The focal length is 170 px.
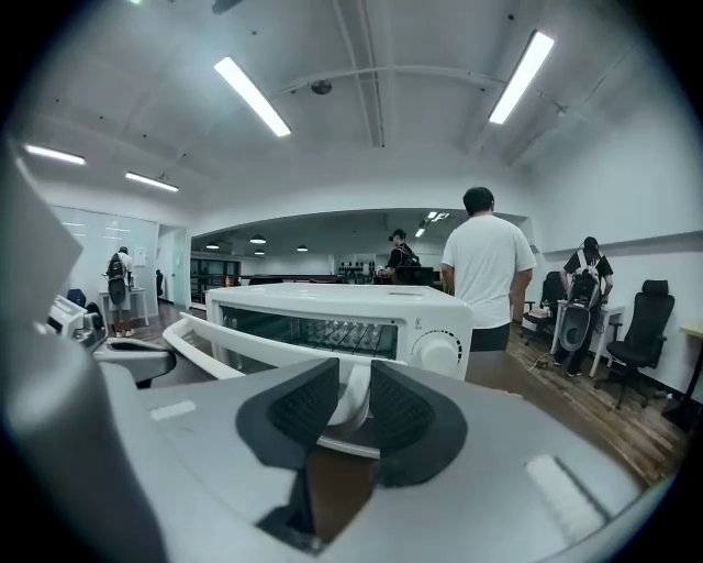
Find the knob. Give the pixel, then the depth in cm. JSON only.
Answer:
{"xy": [438, 351], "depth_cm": 14.8}

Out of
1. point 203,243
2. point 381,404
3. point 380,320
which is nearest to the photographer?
point 381,404

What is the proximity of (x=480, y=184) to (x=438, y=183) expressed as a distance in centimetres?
74.9

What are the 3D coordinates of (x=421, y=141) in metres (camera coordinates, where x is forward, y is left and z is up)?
(2.258, -1.136, 2.380)

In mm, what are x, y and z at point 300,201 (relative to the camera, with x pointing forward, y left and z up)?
(2825, 1024, 1432)

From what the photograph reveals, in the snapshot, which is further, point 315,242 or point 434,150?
point 315,242

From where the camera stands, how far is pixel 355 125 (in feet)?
6.88

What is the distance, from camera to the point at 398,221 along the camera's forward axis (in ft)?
14.05

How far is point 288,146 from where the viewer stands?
8.304ft

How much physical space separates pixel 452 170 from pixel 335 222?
3078 millimetres

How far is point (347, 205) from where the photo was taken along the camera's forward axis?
105.63 inches

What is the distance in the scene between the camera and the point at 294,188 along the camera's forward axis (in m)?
2.80

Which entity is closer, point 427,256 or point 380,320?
point 380,320

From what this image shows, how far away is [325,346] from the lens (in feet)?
1.50

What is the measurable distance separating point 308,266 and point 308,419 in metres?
4.90

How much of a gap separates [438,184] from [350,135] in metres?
1.71

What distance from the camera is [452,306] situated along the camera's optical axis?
154mm

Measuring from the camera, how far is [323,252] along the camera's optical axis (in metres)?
4.65
